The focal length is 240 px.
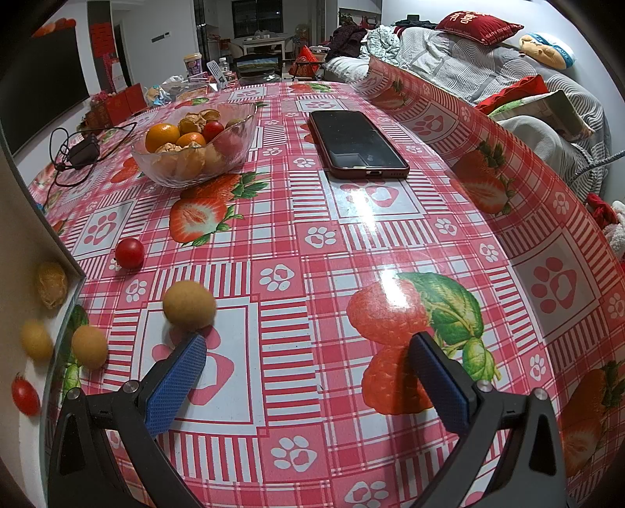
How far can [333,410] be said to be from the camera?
0.304ft

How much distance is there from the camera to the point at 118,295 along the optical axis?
0.409 feet

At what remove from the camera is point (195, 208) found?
0.17 m

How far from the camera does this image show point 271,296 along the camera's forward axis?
0.13 m

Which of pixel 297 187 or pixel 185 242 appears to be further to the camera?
pixel 297 187

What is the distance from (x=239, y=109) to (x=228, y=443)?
0.27 m

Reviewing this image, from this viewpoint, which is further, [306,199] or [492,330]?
[306,199]

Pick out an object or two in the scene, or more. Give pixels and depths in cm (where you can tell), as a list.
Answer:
- sofa [488,74]
- table [351,250]: 14.4 cm
- dark phone [358,144]: 20.9 cm
- red cushion [478,27]
- cherry tomato [129,253]: 12.7 cm
- tan round fruit [189,307]: 10.1 cm

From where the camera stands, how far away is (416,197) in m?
0.17

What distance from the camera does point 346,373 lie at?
0.336 ft

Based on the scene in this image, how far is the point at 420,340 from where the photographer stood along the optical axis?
97mm

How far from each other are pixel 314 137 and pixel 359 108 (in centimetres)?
14.6

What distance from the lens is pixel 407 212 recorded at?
0.540 ft

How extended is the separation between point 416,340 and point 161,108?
2.090ft

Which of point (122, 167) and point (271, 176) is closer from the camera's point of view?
point (271, 176)

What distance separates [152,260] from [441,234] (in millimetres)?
204

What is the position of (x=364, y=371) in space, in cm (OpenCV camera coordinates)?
(2.7, 4.9, 10.3)

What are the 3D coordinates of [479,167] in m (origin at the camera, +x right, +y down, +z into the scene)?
(0.173, -0.099, 0.179)
